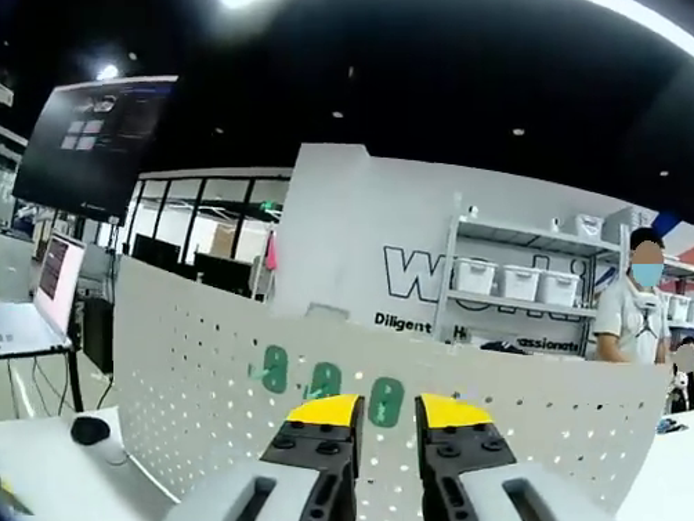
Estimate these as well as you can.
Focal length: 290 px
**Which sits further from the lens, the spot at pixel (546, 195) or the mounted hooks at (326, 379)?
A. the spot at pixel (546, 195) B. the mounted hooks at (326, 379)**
A. the spot at pixel (546, 195)

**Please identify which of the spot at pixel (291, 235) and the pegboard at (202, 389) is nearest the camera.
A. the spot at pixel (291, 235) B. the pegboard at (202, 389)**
B. the pegboard at (202, 389)

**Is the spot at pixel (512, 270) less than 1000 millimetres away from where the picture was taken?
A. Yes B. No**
B. No

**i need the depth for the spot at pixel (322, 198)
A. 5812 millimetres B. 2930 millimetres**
B. 2930 millimetres

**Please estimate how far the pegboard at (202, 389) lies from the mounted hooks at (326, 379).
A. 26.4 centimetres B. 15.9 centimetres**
B. 15.9 centimetres

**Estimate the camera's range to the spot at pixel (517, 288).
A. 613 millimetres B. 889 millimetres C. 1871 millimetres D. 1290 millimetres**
C. 1871 millimetres

